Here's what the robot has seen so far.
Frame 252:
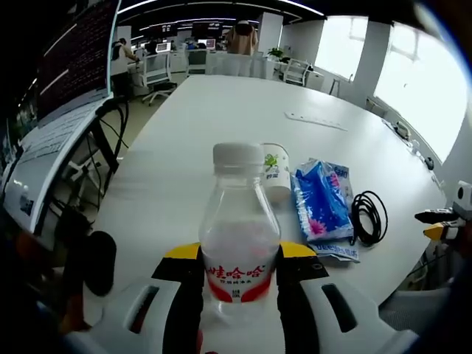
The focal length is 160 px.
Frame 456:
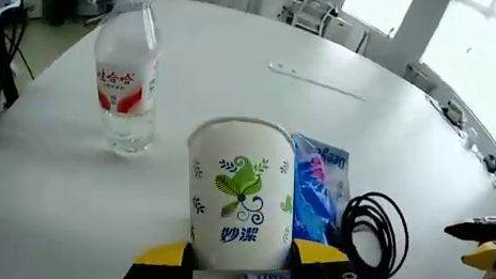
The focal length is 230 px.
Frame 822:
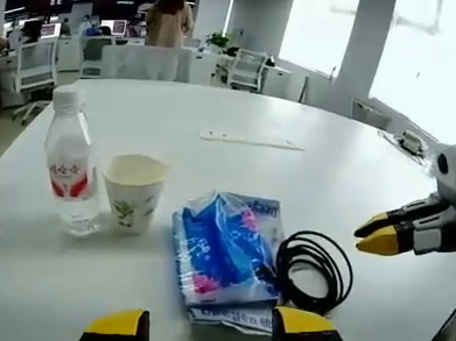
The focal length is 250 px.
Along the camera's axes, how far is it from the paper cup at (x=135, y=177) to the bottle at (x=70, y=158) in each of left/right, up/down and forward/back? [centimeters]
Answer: left by 4.3 cm / up by 1.1 cm / back by 8.5 cm
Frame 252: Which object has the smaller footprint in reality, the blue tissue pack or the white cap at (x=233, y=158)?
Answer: the white cap
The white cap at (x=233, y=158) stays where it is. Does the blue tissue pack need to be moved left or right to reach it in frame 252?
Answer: left
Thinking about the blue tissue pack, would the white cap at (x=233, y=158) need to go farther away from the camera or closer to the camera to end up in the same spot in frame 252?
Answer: farther
